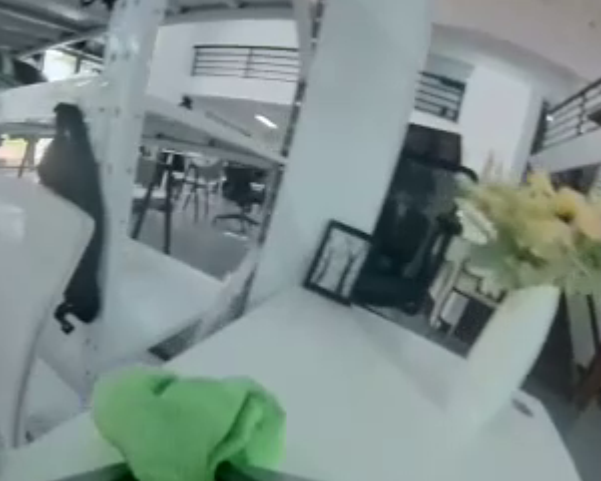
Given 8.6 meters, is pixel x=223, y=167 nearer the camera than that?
yes

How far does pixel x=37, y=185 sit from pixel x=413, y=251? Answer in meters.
1.34 meters

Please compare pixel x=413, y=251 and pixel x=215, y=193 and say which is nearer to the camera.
pixel x=413, y=251

